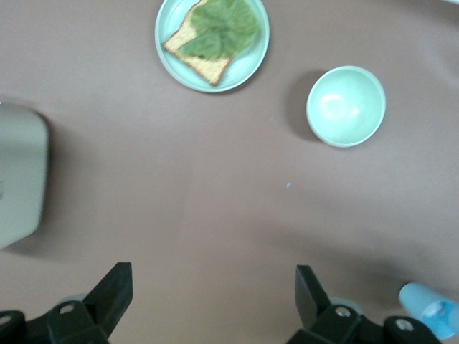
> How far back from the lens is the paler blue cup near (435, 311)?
50.1 centimeters
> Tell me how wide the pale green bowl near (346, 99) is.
13.6 centimeters
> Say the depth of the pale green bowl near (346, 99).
51.2 centimeters
